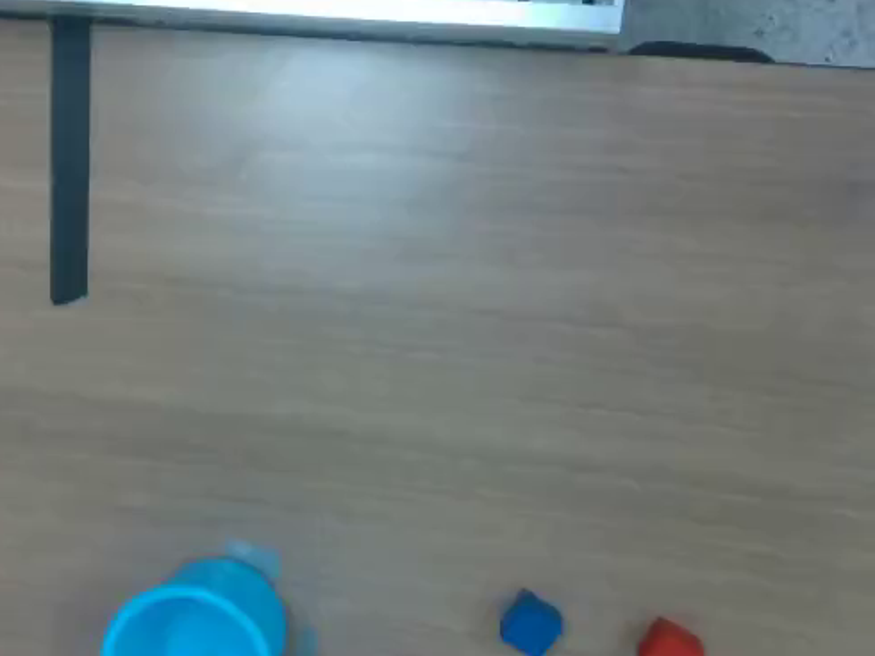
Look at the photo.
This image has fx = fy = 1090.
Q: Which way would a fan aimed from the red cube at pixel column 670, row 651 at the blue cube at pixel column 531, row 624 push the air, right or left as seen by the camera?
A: left
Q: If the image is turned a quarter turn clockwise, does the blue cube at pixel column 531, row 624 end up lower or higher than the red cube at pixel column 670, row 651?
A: higher
